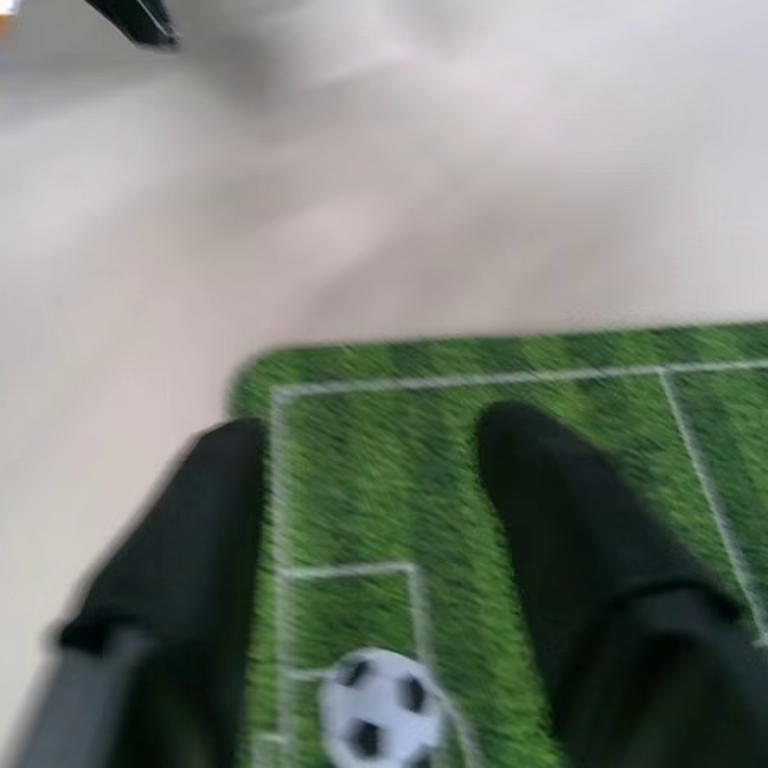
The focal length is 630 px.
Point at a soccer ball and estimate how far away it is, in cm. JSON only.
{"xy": [381, 703], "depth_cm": 13.1}
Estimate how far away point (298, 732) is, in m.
0.131
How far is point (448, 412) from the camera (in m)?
0.172
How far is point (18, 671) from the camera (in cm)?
13.6
